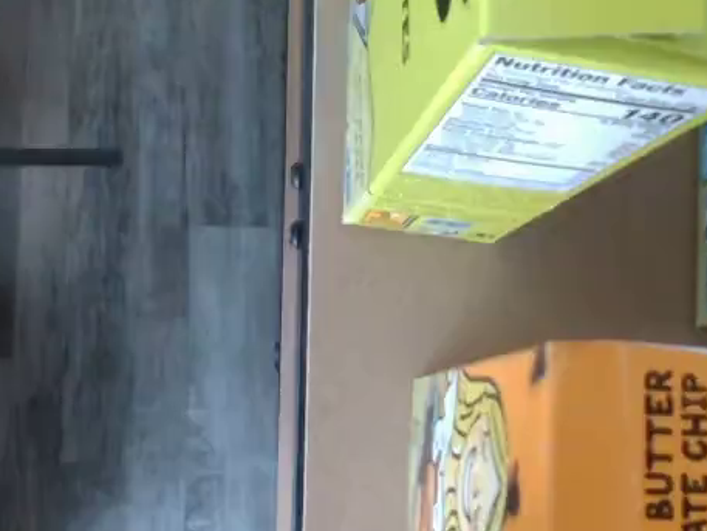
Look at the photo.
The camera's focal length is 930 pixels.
Is pixel column 650, row 404 set back farther from the camera than pixel column 95, row 51? Write 1 for yes and 0 for no. -> 0
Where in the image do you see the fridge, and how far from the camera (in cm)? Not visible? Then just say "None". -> None
Can you see the tan shelf board? Write 1 for yes and 0 for no. -> 1
